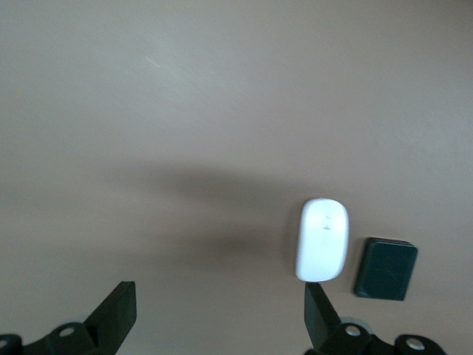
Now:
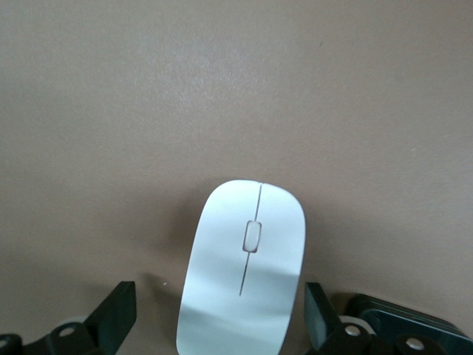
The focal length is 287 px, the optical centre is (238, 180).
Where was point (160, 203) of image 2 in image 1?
[281, 216]
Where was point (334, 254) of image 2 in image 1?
[356, 223]
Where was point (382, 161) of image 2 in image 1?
[372, 180]
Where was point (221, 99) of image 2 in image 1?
[303, 167]
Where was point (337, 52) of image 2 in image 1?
[349, 138]
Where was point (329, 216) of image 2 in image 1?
[353, 207]
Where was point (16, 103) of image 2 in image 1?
[213, 184]
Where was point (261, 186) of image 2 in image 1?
[326, 202]
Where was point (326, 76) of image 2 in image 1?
[346, 149]
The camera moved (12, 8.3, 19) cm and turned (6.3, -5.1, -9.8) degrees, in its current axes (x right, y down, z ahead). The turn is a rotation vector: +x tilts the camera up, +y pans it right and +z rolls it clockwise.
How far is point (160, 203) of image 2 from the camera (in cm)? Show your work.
Match in image 1: (281, 216)
Lens distortion: small
Without the rotation = (281, 216) rotated by (-6.3, 5.1, 9.8) degrees = (299, 259)
Shift in x = 299 − 160 = 139 px
Pixels from centre = 299 − 238 = 61 px
Depth = (focal length × move right − pixels from centre × move ahead) / shift = (287 × 12 − 61 × 19) / 139 = (3444 − 1159) / 139 = 2285 / 139 = 16.4 cm
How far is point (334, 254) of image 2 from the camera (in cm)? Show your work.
Match in image 1: (356, 223)
Lens distortion: small
Without the rotation = (356, 223) rotated by (-6.3, 5.1, 9.8) degrees = (378, 282)
Shift in x = 378 − 334 = 44 px
Pixels from centre = 378 − 238 = 140 px
Depth = (focal length × move right − pixels from centre × move ahead) / shift = (287 × 12 − 140 × 19) / 44 = (3444 − 2660) / 44 = 784 / 44 = 17.8 cm
